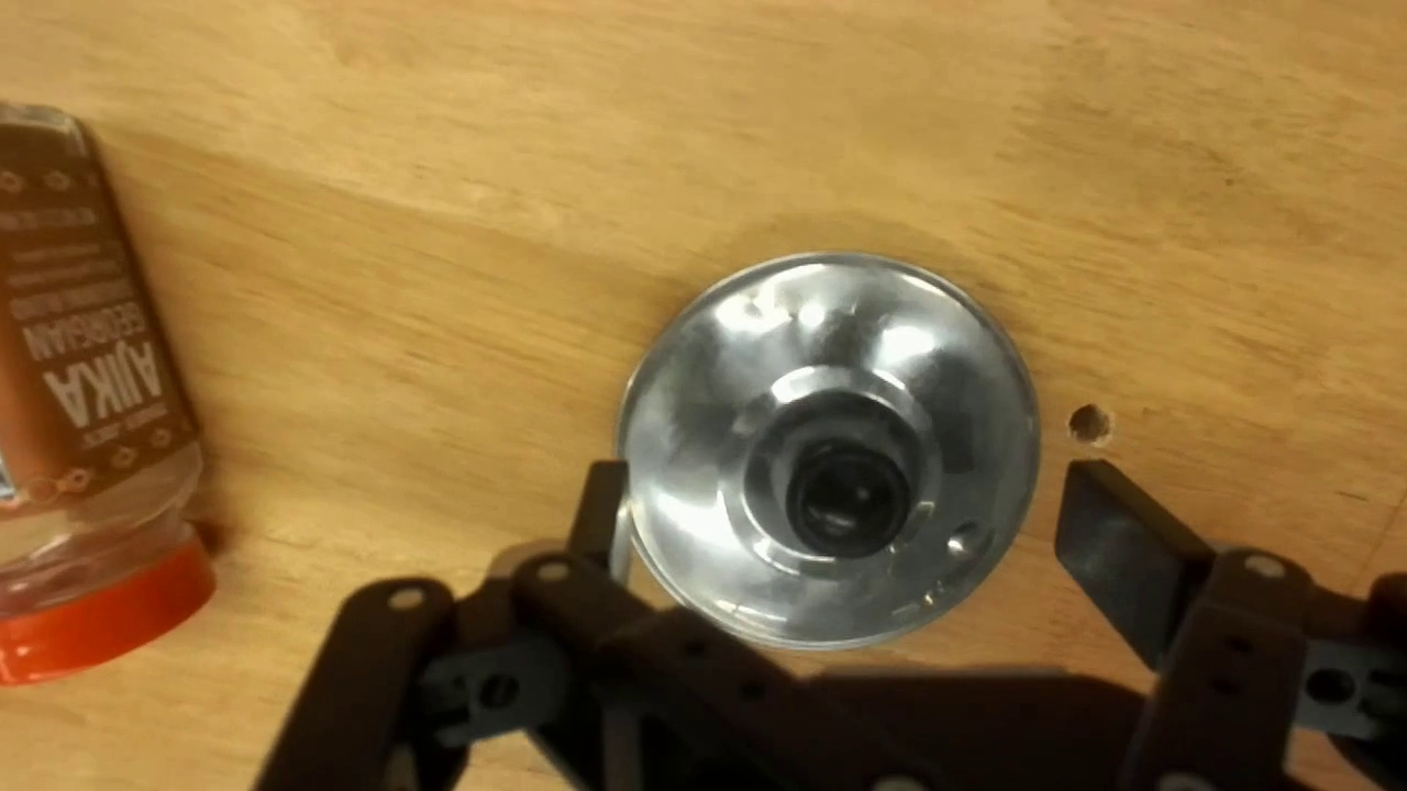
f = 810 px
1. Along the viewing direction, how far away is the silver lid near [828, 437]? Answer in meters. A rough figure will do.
0.16
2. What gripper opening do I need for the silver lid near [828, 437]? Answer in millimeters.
91
